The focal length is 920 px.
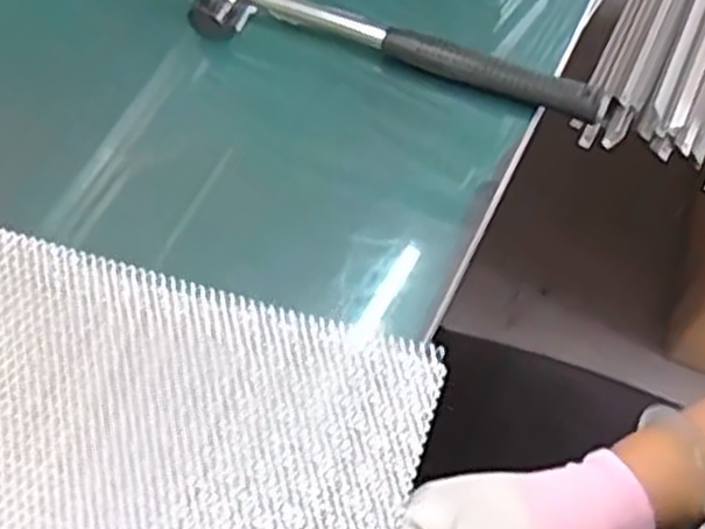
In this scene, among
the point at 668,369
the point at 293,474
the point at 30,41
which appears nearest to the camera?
the point at 293,474

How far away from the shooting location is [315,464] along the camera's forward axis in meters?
0.440

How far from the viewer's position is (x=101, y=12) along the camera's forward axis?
3.052ft

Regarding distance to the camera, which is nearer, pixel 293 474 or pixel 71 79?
pixel 293 474

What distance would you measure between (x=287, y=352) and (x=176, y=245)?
66.9 centimetres

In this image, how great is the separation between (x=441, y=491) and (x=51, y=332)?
20.3 centimetres

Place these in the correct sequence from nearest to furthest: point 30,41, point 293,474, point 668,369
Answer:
1. point 293,474
2. point 30,41
3. point 668,369

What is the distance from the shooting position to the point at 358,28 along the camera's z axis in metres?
0.546

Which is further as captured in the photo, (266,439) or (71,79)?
(71,79)

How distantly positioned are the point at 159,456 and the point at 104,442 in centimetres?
2.6

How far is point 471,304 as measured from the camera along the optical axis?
4.252ft

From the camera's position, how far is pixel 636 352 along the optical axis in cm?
125.3

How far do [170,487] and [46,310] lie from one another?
108 mm

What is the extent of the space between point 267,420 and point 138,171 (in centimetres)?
64.6

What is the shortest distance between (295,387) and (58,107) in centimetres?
62.4

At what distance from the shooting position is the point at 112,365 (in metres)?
0.457

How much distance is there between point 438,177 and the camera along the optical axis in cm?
97.9

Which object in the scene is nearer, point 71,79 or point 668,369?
point 71,79

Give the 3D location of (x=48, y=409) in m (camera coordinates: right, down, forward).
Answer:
(-0.142, 0.069, 0.449)

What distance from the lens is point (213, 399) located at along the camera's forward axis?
45.3cm

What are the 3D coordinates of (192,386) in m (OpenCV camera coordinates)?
(-0.077, 0.060, 0.456)

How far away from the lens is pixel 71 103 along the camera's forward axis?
977 millimetres

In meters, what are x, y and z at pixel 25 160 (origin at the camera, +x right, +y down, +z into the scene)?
(-0.334, -0.106, 0.992)
